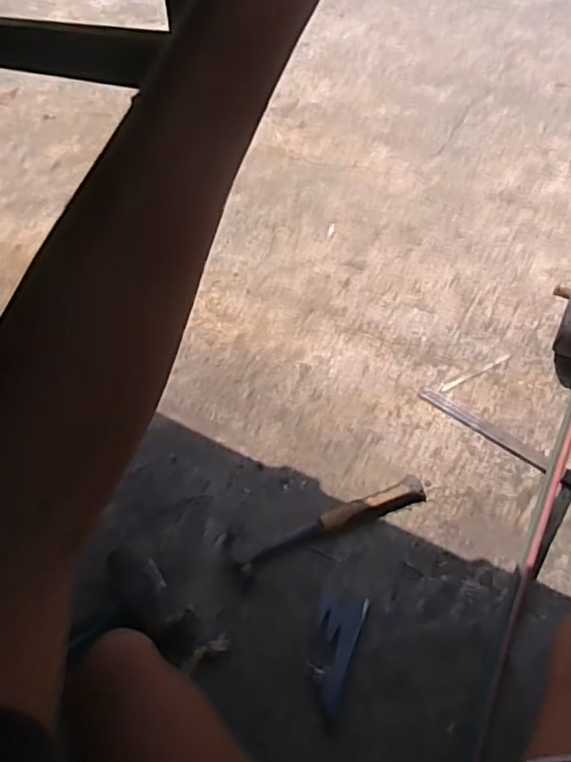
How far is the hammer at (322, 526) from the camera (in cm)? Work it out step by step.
Edge pixels: (232, 568), (423, 485)
Physical size parallel to the image plane: about 34.3 cm
Size in the image = sqrt((423 - 232)^2 + (568 - 485)^2) = 208 px
Focal length: about 640 px
Depth = focal length * physical size / size in the image = 640 * 34.3 / 208 = 105.5 cm
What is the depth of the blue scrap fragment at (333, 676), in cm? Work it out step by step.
Edge pixels: (364, 598), (327, 721)
Physical size parallel to the image plane: about 18.8 cm
Size in the image = sqrt((364 - 327)^2 + (721 - 598)^2) = 128 px
Depth = focal length * physical size / size in the image = 640 * 18.8 / 128 = 94.0 cm
